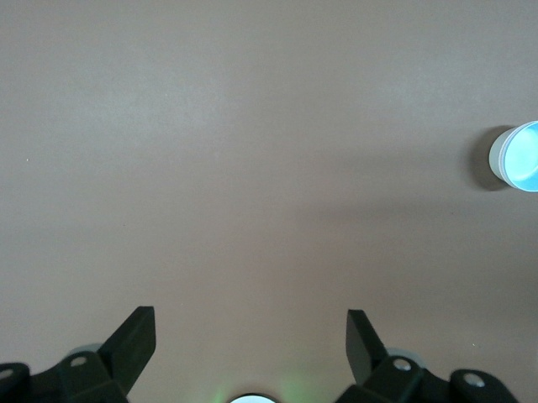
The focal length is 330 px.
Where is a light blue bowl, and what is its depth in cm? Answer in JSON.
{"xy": [514, 151], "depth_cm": 57.0}
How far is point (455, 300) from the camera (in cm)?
65.4
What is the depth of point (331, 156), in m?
0.593
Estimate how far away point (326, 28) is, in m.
0.548
